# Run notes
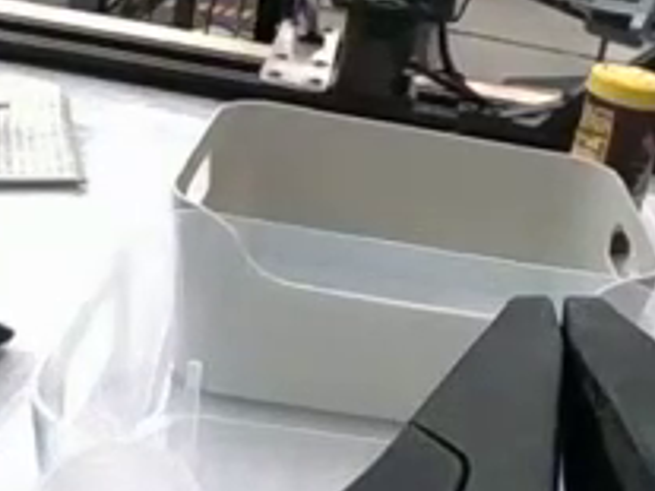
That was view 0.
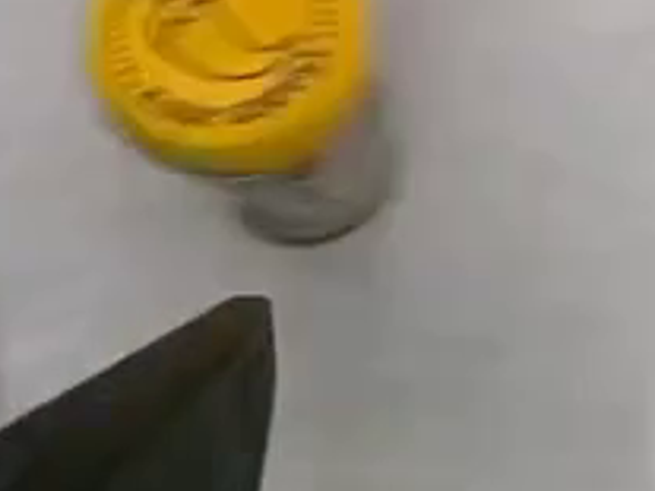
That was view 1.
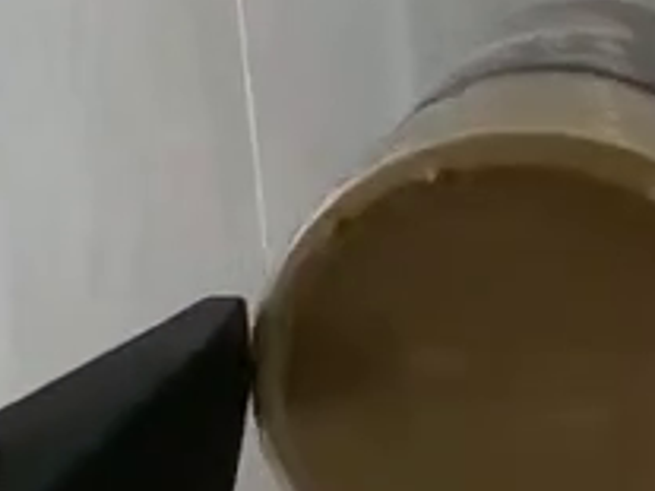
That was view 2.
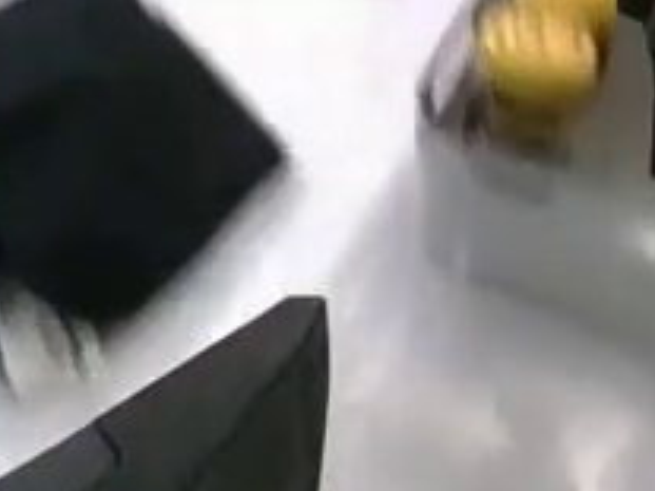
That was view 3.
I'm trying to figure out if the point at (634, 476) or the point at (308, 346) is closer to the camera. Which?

the point at (308, 346)

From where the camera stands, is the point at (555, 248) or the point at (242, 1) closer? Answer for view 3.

the point at (555, 248)

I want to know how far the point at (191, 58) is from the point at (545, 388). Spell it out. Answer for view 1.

fifteen centimetres

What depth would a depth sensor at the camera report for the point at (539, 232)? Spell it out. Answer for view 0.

fifty-two centimetres

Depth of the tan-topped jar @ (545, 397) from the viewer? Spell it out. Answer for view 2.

ten centimetres

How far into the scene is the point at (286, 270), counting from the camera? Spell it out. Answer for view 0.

forty centimetres

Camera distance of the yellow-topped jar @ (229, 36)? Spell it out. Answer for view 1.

seventeen centimetres

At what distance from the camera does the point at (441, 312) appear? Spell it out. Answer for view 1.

twenty-eight centimetres

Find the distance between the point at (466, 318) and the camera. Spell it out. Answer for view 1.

twenty-eight centimetres

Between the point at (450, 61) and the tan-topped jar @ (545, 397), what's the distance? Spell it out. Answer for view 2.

twelve centimetres

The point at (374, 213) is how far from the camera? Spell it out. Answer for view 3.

forty-nine centimetres

